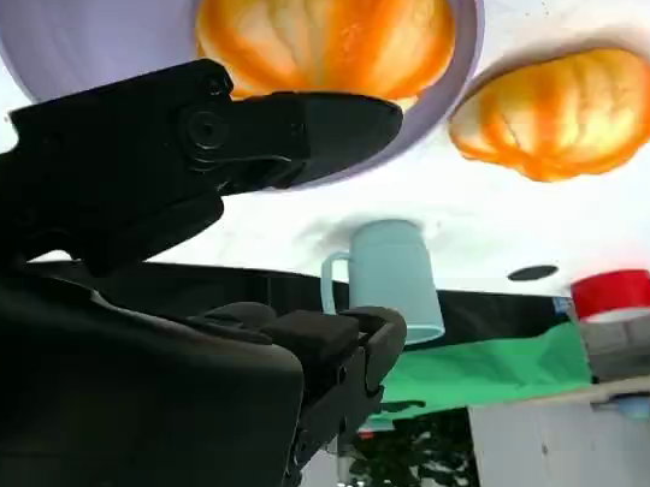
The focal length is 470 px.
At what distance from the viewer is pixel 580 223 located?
44.9 centimetres

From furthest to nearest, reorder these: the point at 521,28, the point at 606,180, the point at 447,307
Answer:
the point at 447,307 → the point at 606,180 → the point at 521,28

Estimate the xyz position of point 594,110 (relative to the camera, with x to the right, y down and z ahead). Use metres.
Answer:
(0.129, -0.064, 0.229)

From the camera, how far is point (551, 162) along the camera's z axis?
26.0cm

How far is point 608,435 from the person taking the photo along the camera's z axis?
2.34 m

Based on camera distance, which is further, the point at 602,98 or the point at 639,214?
the point at 639,214

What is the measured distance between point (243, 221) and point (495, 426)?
2508mm

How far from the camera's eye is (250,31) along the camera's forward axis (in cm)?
17.0

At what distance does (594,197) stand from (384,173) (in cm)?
19.2

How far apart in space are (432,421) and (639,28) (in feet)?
14.25

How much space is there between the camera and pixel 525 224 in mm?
444

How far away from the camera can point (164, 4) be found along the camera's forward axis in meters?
0.20

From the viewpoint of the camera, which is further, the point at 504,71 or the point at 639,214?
the point at 639,214

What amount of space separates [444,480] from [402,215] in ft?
13.98

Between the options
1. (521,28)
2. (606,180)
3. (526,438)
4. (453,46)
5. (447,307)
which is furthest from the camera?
(526,438)

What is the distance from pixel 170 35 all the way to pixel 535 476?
262.3 centimetres

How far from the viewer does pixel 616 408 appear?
1.93 m

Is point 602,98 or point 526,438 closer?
point 602,98

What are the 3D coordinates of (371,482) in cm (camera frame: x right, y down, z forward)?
(38.7, 201.8, 395.9)

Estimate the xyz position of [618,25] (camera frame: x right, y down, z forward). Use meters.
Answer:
(0.140, -0.104, 0.227)

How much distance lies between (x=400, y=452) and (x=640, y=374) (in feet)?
8.74

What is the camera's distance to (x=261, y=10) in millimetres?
167

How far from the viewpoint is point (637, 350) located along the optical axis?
69.89 inches
